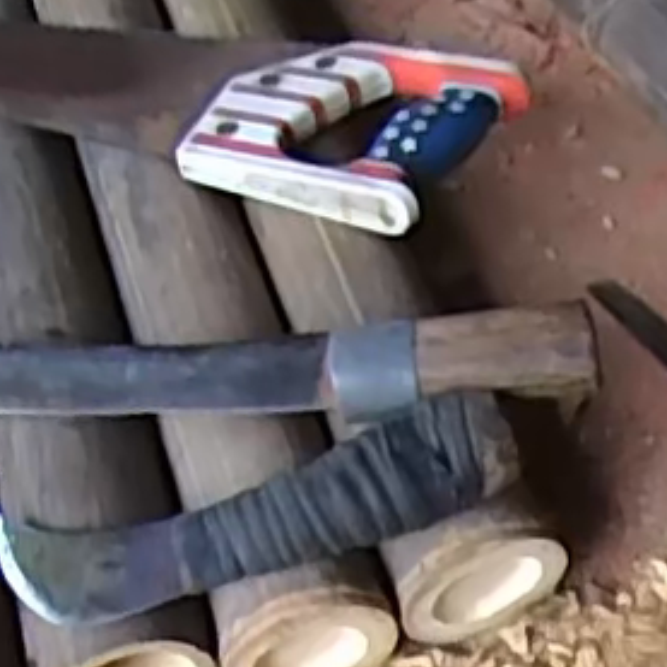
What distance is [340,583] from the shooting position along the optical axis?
1.739 feet

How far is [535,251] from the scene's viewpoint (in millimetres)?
733

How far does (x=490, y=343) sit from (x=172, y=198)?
0.203 metres

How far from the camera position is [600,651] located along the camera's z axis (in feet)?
1.902

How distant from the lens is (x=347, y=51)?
0.708m

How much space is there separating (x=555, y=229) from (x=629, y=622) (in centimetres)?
24.1

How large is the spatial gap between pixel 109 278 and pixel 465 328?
199 mm

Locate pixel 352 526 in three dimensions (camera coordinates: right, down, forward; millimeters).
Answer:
(7, 74, 517)

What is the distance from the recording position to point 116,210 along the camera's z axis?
685 millimetres

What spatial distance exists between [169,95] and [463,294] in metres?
0.185

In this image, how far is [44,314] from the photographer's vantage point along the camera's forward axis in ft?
2.068

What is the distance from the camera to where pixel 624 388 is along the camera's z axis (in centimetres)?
66.4

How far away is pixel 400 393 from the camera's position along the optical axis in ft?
1.799

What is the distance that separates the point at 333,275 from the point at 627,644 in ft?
0.687

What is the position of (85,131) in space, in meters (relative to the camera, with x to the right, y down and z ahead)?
(-0.127, -0.103, 0.703)

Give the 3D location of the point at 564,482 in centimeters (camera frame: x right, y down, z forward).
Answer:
(10.9, 7.1, 63.6)

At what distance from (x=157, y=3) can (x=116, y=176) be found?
167 millimetres

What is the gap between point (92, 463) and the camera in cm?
56.3
